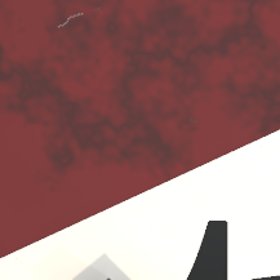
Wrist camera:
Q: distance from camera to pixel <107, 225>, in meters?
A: Approx. 0.315 meters
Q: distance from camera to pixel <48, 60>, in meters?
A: Approx. 0.290 meters
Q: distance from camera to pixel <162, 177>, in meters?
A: Approx. 0.297 meters
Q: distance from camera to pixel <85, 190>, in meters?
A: Approx. 0.311 meters
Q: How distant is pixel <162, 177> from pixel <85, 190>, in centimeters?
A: Approx. 4.5 centimeters
